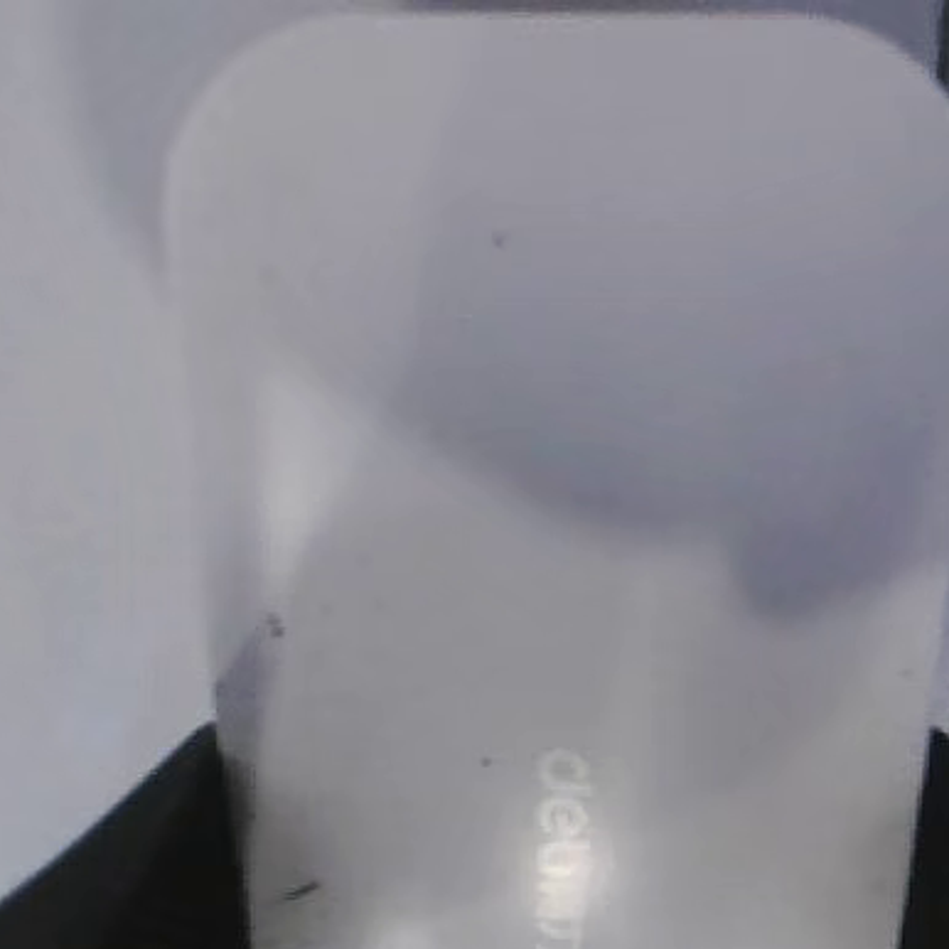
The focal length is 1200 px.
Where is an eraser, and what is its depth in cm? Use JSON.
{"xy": [571, 492], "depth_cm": 9.5}
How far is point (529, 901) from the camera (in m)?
0.109
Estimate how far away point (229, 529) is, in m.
0.098
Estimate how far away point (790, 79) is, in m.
0.085
